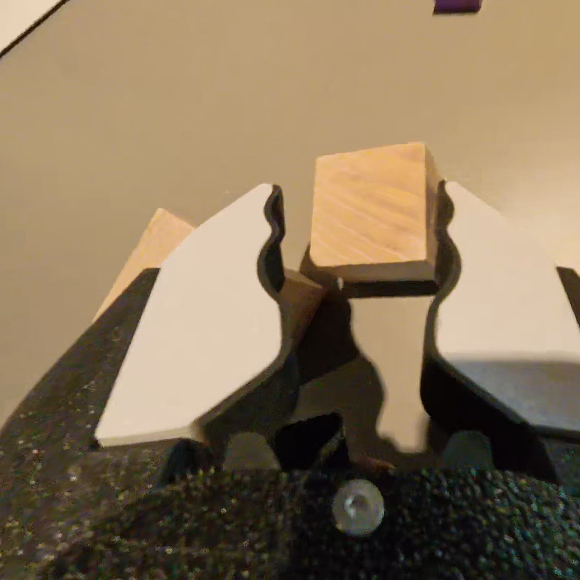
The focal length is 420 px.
Question: need distance pixel (224, 413) to pixel (351, 373)
Report lengths in metres. A rough figure will do.
Answer: 0.10

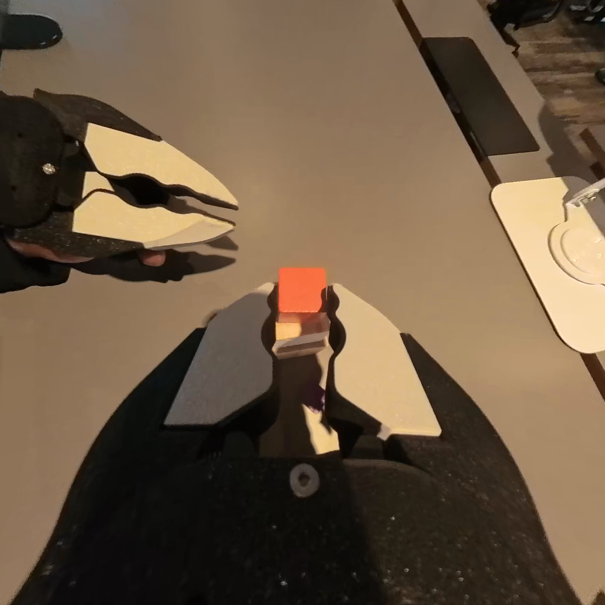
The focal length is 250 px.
Question: need distance pixel (535, 436) to pixel (301, 184)
Report lengths in metres. A rough figure will do.
Answer: 0.36

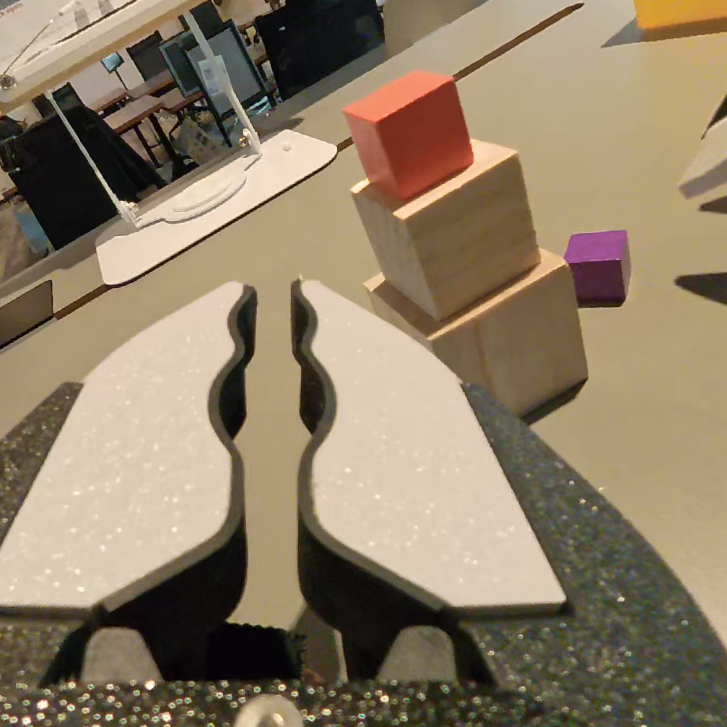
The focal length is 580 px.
Question: need distance pixel (597, 151) to pixel (325, 517)
Report lengths in metres. A rough figure will do.
Answer: 0.32

